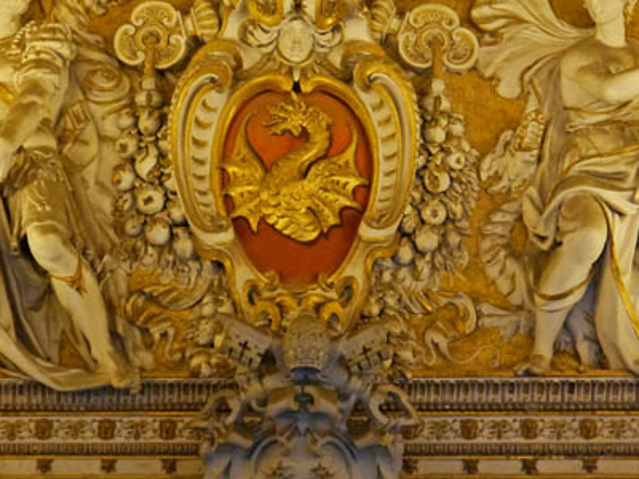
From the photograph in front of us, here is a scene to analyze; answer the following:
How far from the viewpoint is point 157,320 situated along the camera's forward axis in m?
9.96

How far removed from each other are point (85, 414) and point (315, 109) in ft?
6.56

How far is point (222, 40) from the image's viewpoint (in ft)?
34.2

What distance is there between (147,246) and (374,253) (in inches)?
45.0

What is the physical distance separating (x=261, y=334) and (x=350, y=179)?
1.02m

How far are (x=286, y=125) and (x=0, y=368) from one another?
6.28 ft

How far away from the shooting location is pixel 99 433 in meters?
9.67

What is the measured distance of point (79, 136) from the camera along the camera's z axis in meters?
10.3

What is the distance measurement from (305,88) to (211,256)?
103 centimetres

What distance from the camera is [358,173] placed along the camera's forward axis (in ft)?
33.6

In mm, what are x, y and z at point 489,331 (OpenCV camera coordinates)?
(843, 455, 9978)

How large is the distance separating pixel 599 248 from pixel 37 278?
2772mm

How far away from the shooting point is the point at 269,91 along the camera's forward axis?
411 inches

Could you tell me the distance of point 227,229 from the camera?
10.0m

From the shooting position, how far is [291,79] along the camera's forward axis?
10.4 meters

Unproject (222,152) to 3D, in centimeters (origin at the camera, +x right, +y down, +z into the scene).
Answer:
(-50, -45, 1032)

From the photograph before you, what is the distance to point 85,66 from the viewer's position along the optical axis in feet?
34.3

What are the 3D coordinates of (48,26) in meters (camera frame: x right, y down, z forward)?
(-1.40, -1.10, 10.37)
